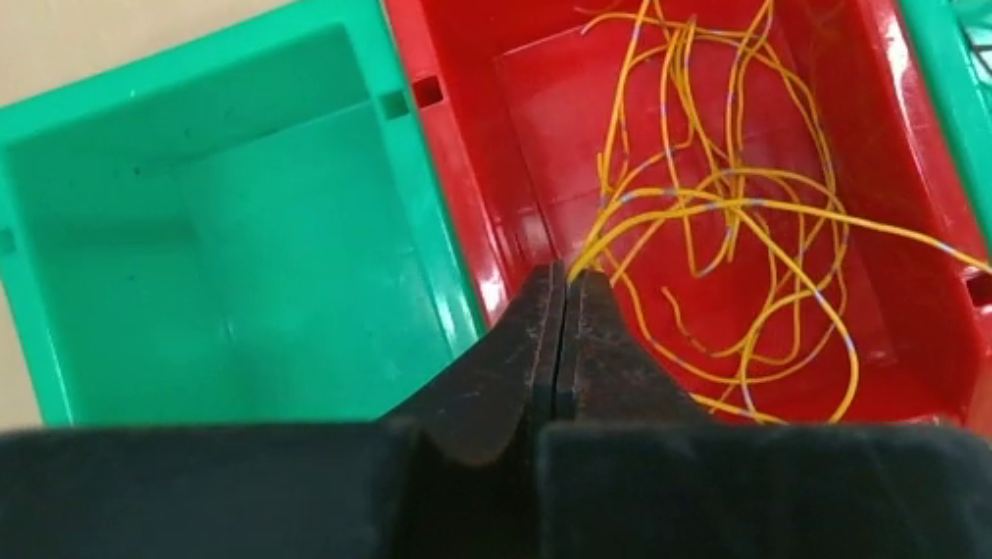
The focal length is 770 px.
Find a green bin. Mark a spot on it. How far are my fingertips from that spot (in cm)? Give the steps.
Where the fingertips would meet: at (571, 281), depth: about 14.9 cm
Green bin: at (214, 214), depth: about 27.6 cm
Forward = object depth - fingertip depth = 27.6 - 14.9 = 12.7 cm
Right of the fingertips: about -13.4 cm
Down from the fingertips: about -1.0 cm
Distance = sqrt(forward^2 + right^2 + down^2) = sqrt(12.7^2 + (-13.4)^2 + (-1.0)^2) = 18.5 cm
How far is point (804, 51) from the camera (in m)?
0.24
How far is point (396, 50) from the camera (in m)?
0.20
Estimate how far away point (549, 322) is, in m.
0.11
